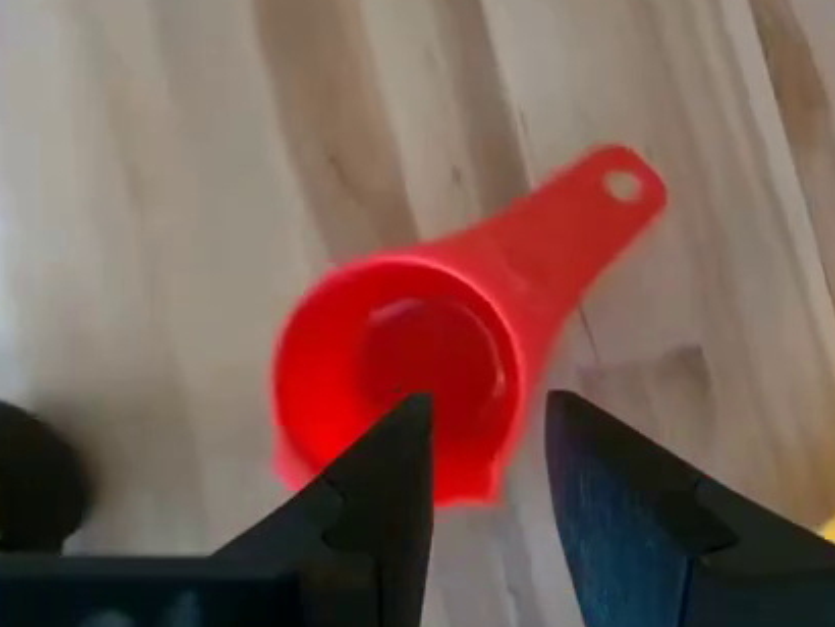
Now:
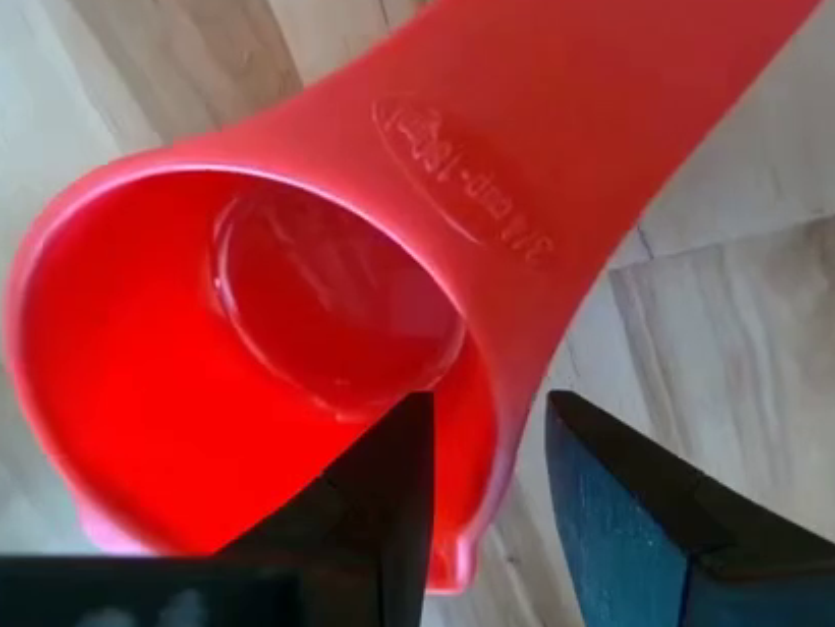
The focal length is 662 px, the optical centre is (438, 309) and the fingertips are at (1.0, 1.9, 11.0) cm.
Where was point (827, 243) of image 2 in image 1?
[691, 364]
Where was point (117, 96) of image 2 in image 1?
[315, 243]
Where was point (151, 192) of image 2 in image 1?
[374, 276]
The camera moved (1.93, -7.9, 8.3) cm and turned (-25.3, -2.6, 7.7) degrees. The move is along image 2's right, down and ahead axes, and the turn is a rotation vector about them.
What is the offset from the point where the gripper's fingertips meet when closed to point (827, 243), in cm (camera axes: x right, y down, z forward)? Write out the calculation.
In image 1: (691, 364)
Lens distortion: small
Corrected for the turn = (691, 364) rotated by (25.3, 2.6, -7.7) degrees = (732, 18)
Disparity in y = 18 - 243 = -225 px
Pixels from centre = 18 - 309 = -291 px
Depth = (focal length * move down - pixels from centre * move ahead) / disparity = (662 * (-7.9) - (-291) * 8.3) / (-225) = (-5229.8 - (-2415.3)) / (-225) = -2814.5 / (-225) = 12.5 cm
Right of the camera = (x - centre x) * depth / focal length = (827 - 438) * 12.5 / 662 = 7.3 cm
Down from the camera = (y - centre y) * depth / focal length = (243 - 309) * 12.5 / 662 = -1.2 cm
Offset = (right, down, depth) - fingertips = (7.3, -1.2, 12.5) - (1.0, 1.9, 11.0) = (6.3, -3.1, 1.5) cm
Would closing now pinch that exact spot? no
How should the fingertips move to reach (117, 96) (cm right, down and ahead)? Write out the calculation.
In image 1: (315, 243)
Lens distortion: small
Corrected for the turn = (315, 243) rotated by (25.3, 2.6, -7.7) degrees = (299, -66)
Disparity in x = 299 - 117 = 182 px
Pixels from centre = 299 - 438 = -139 px
Depth = (focal length * move right - pixels from centre * move ahead) / disparity = (662 * 1.93 - (-139) * 8.3) / 182 = (1277.66 - (-1153.7)) / 182 = 2431.36 / 182 = 13.4 cm
Right of the camera = (x - centre x) * depth / focal length = (117 - 438) * 13.4 / 662 = -6.5 cm
Down from the camera = (y - centre y) * depth / focal length = (96 - 309) * 13.4 / 662 = -4.3 cm
Offset = (right, down, depth) - fingertips = (-6.5, -4.3, 13.4) - (1.0, 1.9, 11.0) = (-7.5, -6.2, 2.4) cm
Would closing now pinch that exact spot? no
